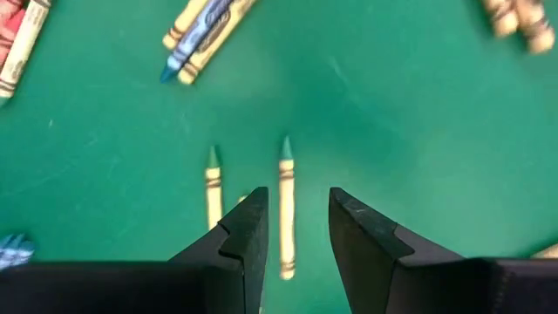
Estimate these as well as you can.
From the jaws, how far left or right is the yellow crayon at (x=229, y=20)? Left: 3.5 cm
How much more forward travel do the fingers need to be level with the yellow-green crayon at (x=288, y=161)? 6.0 cm
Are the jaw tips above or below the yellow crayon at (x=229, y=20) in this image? Below
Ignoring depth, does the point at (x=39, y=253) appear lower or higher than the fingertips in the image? Lower
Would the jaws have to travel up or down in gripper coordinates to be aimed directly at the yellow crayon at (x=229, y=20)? Up
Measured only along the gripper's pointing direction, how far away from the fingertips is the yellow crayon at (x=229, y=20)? 7.1 cm
